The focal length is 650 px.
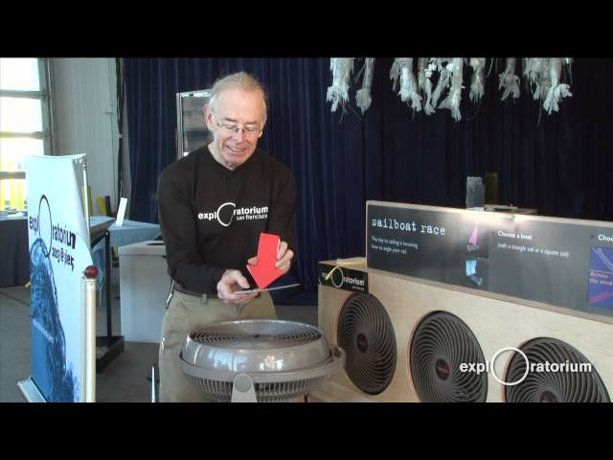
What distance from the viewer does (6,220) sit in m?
6.16

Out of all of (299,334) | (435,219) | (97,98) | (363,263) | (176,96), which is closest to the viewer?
(299,334)

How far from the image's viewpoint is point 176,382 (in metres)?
1.90

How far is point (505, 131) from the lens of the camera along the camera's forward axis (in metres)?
6.55

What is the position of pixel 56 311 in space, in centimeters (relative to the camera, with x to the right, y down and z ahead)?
(-84, 28, 219)

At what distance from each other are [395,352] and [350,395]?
12.5 inches

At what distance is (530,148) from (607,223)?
554cm

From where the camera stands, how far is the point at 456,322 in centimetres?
195

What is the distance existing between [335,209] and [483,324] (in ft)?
14.0

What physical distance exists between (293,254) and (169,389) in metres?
0.54

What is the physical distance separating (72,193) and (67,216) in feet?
0.25

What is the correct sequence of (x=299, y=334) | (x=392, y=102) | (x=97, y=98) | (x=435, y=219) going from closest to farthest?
(x=299, y=334) → (x=435, y=219) → (x=392, y=102) → (x=97, y=98)

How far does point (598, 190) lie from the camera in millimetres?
7418

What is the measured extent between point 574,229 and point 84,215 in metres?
1.37

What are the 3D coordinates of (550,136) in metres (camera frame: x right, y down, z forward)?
(2.60, -1.00, 6.92)

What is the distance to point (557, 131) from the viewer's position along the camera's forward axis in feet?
22.9

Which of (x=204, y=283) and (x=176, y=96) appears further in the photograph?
(x=176, y=96)

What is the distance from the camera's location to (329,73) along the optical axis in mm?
5957

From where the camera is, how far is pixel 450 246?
1966 millimetres

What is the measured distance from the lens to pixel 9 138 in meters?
8.39

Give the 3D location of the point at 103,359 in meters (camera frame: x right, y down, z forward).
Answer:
(-1.33, 0.85, 4.27)

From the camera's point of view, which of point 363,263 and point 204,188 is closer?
point 204,188

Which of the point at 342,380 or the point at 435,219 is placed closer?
the point at 435,219
